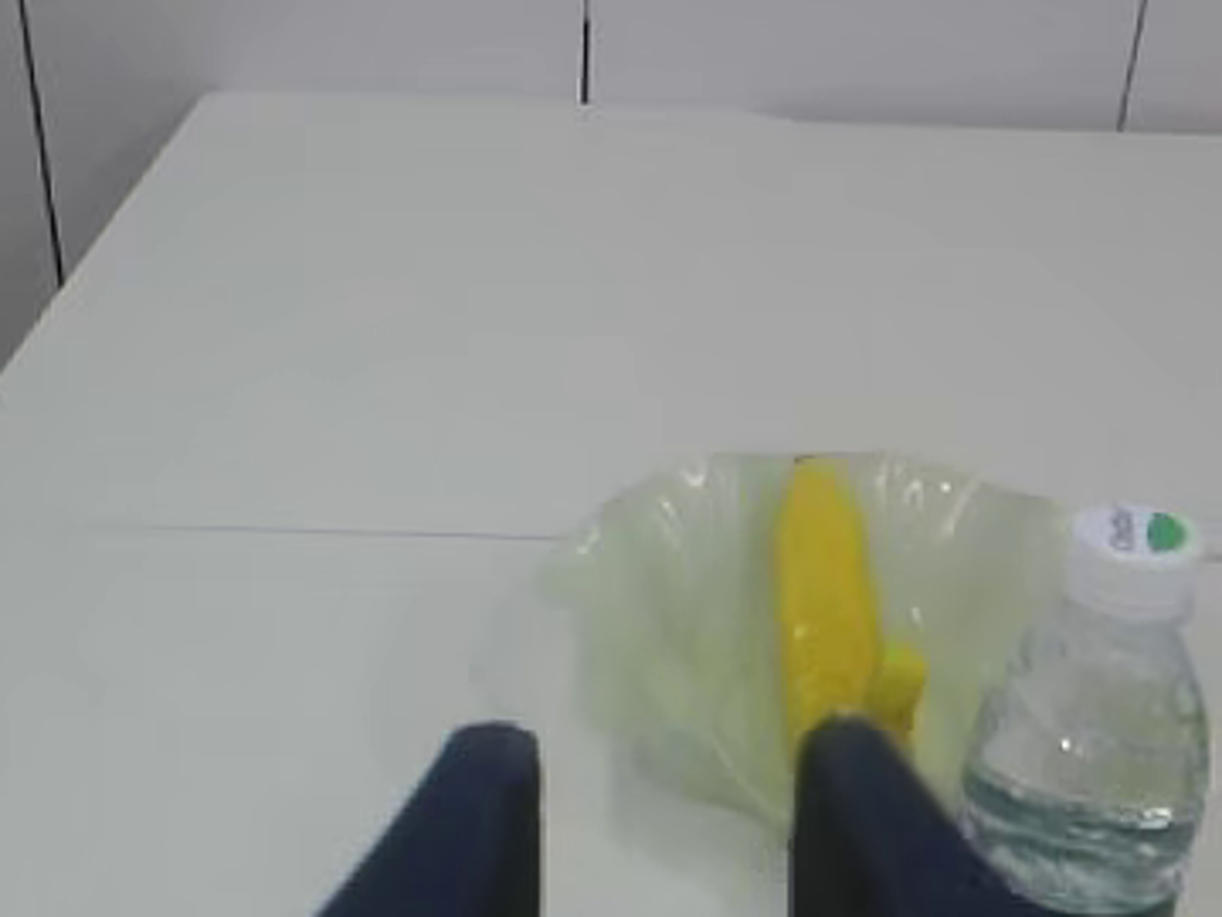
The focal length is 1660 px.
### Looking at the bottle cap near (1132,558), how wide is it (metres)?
0.029 metres.

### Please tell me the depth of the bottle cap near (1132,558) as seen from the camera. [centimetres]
38.6 centimetres.

